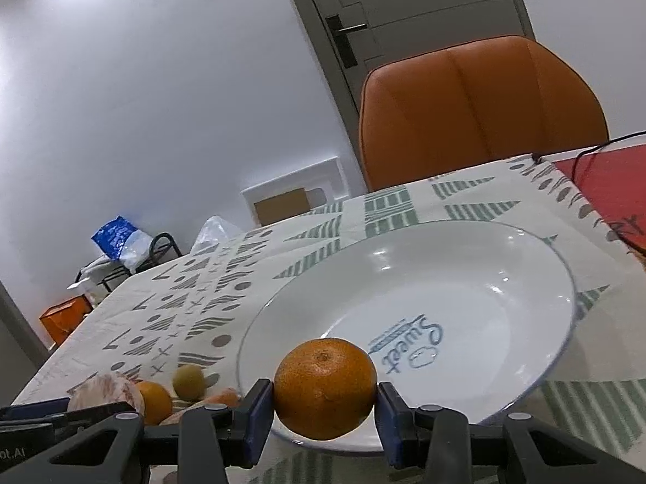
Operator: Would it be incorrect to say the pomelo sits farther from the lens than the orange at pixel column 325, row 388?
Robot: no
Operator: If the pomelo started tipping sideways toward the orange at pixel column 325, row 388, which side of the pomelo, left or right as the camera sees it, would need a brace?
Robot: right
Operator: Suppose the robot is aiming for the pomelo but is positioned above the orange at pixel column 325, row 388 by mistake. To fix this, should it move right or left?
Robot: left
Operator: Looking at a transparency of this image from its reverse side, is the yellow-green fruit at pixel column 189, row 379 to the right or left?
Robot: right
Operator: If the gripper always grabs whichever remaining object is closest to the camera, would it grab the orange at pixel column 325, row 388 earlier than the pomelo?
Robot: yes
